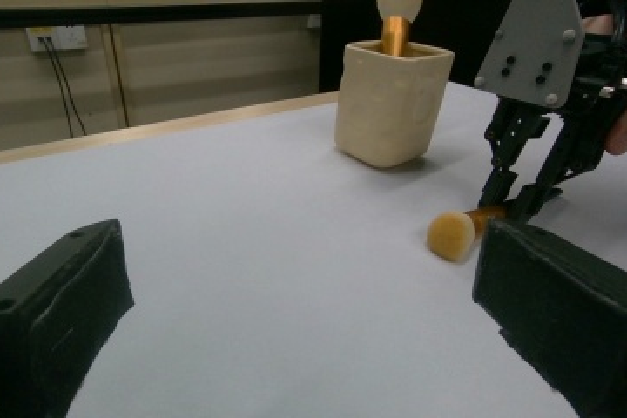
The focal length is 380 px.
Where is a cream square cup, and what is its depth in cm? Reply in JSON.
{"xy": [392, 86], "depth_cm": 33.1}
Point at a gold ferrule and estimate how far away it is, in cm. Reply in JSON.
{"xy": [394, 35], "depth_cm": 37.2}
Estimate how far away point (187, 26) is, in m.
1.461
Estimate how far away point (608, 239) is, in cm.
29.4
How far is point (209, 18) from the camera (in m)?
1.105
